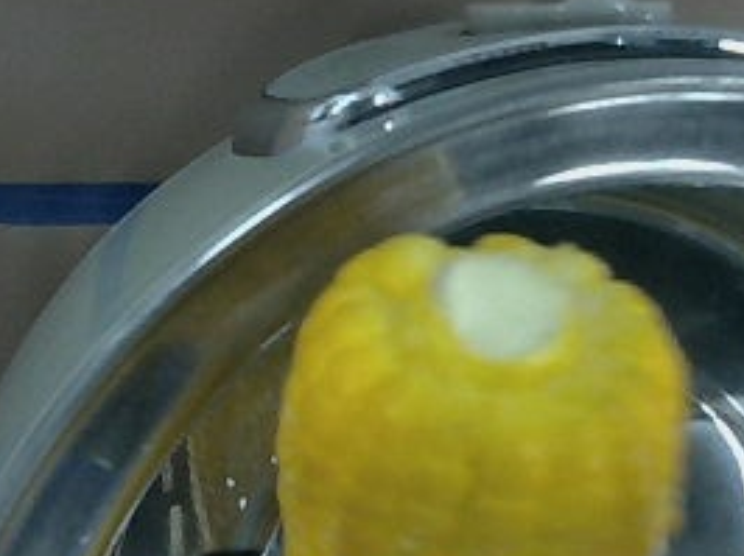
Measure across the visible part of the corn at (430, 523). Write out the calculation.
Actual size: about 5.5 cm
Edge pixels: (283, 523), (675, 523)
Size in the image = 675 - 283 = 392 px
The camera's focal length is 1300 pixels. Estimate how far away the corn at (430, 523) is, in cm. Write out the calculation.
Depth = focal length * actual size / size in the image = 1300 * 5.5 / 392 = 18.2 cm
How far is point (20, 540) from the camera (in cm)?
17.8
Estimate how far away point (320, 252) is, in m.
0.192
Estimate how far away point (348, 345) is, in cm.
17.7
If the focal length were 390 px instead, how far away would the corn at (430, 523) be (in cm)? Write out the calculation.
Depth = focal length * actual size / size in the image = 390 * 5.5 / 392 = 5.5 cm
